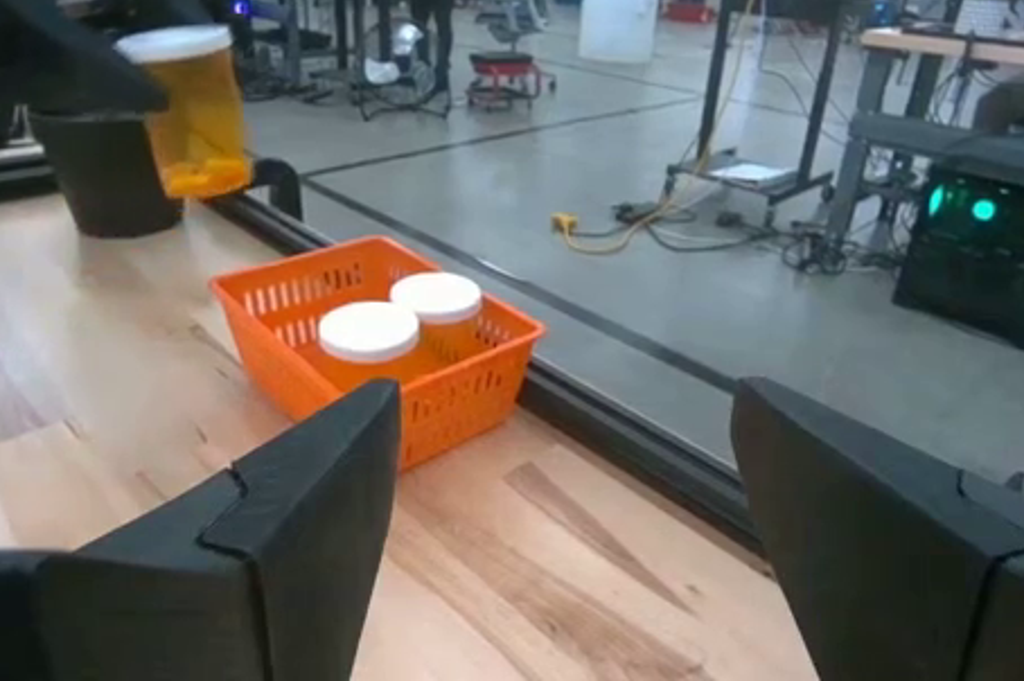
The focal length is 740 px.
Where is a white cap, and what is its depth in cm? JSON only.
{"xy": [368, 330], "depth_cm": 33.0}
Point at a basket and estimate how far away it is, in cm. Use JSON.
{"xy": [278, 296], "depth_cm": 41.8}
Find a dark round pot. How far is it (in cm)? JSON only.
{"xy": [98, 149], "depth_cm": 53.7}
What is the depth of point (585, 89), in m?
5.04
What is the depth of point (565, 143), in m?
4.01
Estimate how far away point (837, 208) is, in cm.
274.3
